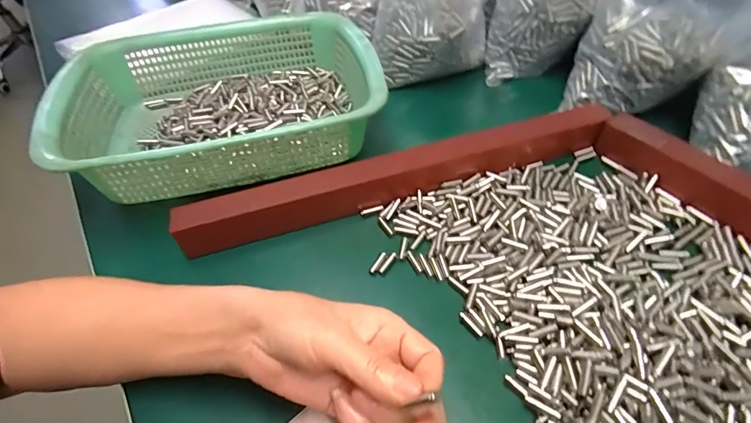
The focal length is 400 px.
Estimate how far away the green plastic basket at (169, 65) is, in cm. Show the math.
Opposite edges: (29, 134), (386, 83)
Actual size ~ 37.3 cm
Size in pixels = sqrt((386 - 29)**2 + (134 - 83)**2) = 361 px
Distance from the camera = focal length * actual size / size in pixels = 400 * 37.3 / 361 = 41.3 cm
